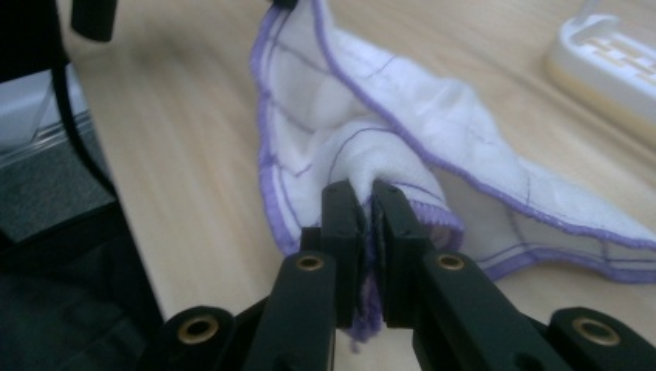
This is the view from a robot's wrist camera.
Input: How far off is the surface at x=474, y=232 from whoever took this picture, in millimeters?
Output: The depth is 156 mm.
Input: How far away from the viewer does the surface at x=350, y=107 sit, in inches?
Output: Approximately 6.4 in.
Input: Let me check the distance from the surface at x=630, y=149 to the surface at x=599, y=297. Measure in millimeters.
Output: ~109 mm
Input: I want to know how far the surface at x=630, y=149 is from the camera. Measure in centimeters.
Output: The surface at x=630, y=149 sits about 20.8 cm away.
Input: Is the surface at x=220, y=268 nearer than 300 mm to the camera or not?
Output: Yes.
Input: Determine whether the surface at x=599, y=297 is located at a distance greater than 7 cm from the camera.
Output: Yes.
